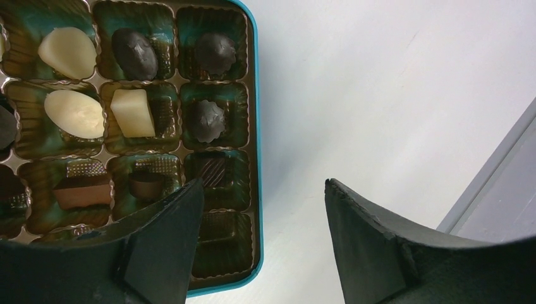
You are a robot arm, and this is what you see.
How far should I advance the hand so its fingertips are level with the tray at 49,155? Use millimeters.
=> 22 mm from the fingertips.
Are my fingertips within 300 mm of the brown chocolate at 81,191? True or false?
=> True.
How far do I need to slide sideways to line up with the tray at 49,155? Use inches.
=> 5.2 in left, roughly.
